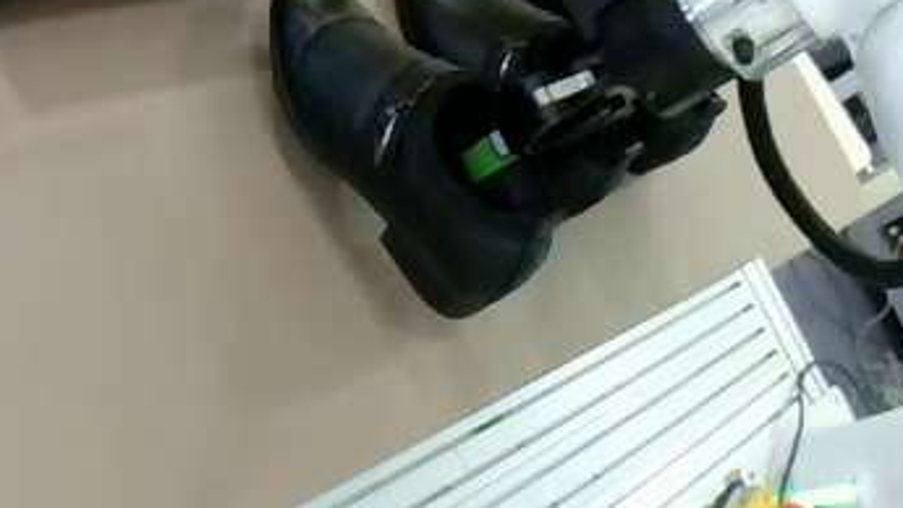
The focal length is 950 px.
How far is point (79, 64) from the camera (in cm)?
56.5
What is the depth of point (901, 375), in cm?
258.3
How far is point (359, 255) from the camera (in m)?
0.627
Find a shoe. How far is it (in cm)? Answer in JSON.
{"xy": [391, 119], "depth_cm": 54.8}
